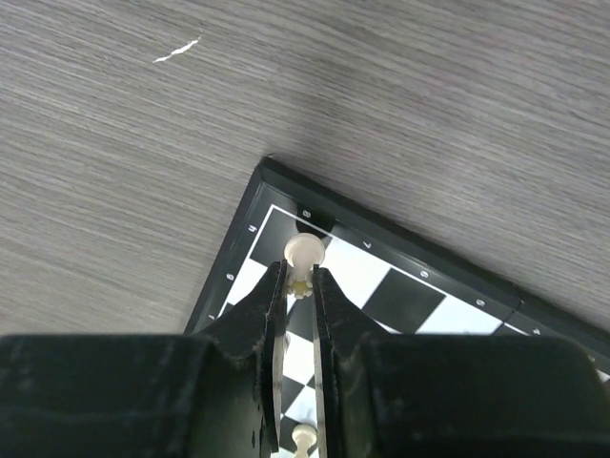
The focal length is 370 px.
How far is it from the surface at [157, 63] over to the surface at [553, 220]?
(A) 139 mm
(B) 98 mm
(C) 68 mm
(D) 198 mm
D
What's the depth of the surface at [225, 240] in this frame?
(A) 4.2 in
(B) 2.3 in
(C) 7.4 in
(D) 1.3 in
C
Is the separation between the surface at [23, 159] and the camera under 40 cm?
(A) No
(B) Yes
B
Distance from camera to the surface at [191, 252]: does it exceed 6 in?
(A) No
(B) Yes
B
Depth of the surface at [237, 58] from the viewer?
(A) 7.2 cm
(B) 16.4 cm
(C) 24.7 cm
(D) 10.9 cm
B
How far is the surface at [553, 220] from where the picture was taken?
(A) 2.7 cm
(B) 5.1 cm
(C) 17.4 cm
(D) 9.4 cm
C
